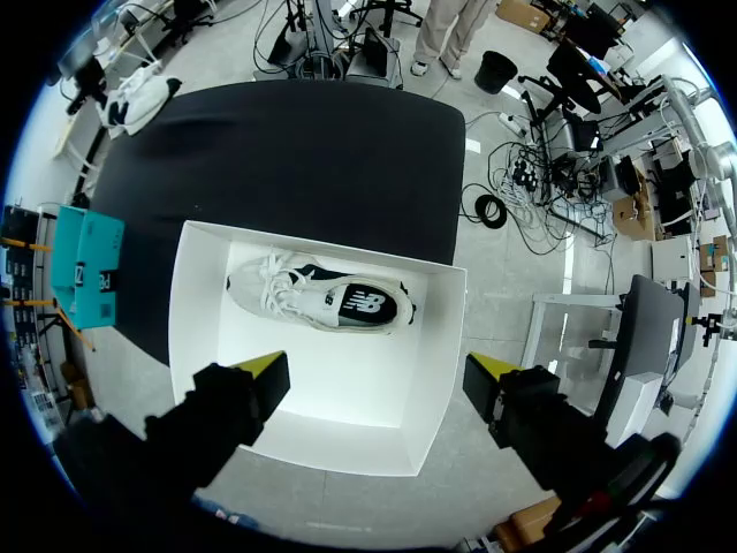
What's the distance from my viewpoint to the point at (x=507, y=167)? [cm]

Roughly 124.3 cm from the viewpoint.

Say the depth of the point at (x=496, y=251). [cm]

About 121.5 cm.

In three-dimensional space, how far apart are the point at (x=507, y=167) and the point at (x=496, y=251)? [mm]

I'd say 556 mm.

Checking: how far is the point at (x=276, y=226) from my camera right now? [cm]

39.9 cm, roughly.

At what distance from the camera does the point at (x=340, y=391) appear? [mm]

Its depth is about 385 mm.

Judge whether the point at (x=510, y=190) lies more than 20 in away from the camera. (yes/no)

yes

